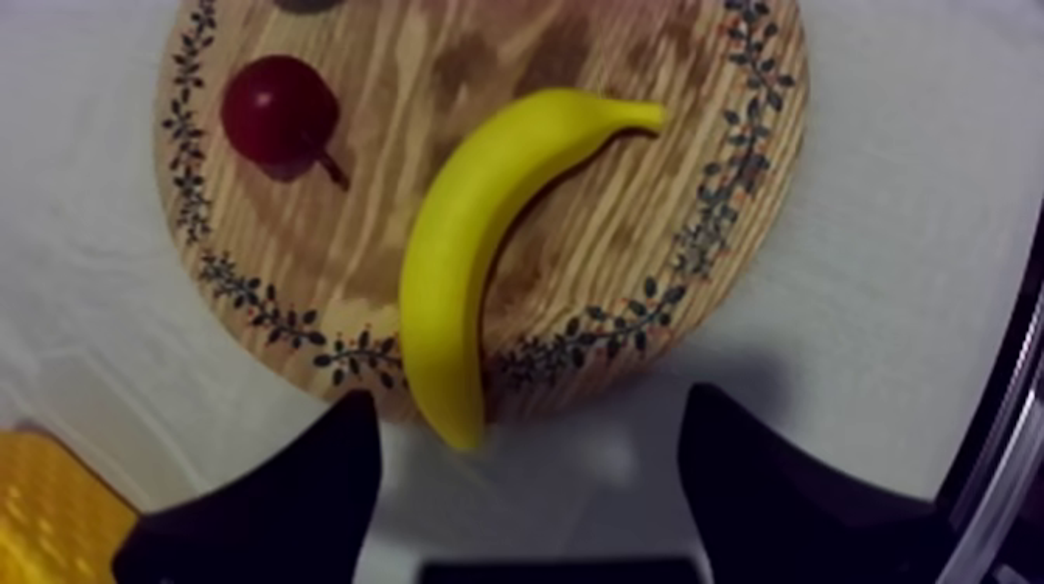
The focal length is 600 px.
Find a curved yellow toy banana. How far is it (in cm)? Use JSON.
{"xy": [482, 264], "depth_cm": 23.2}
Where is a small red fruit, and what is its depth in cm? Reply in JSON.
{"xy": [280, 114], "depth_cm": 23.8}
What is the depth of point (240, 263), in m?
0.27
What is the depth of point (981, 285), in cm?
22.2
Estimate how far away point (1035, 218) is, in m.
0.21
